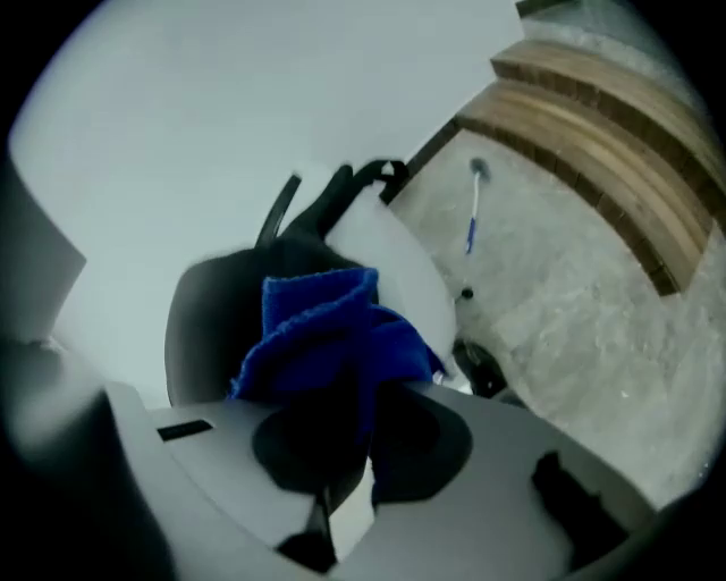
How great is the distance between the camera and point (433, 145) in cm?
61.2

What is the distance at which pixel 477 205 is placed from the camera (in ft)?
1.836

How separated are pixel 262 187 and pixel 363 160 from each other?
0.421 metres

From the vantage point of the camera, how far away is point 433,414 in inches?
2.29

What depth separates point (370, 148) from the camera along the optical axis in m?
0.565

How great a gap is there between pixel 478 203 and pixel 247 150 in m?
0.869

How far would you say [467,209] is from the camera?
0.584 meters

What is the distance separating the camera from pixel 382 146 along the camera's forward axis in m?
0.572

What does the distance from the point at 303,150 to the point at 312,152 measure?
0.114 feet

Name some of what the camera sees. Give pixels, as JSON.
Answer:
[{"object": "blue cloth", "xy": [322, 330]}]

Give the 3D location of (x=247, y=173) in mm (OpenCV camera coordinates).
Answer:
(-440, -437, 481)

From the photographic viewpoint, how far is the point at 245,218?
618mm

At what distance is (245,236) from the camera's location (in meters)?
0.685

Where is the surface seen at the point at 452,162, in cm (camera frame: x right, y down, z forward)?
(37.8, -57.2, 60.9)
